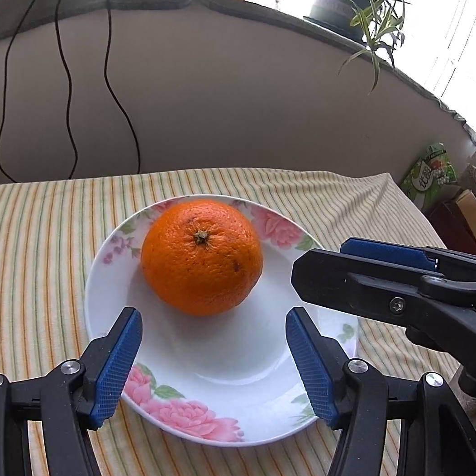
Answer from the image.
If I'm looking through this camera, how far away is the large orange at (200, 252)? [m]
0.148 m
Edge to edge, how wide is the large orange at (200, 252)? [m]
0.070 m
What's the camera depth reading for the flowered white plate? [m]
0.157 m
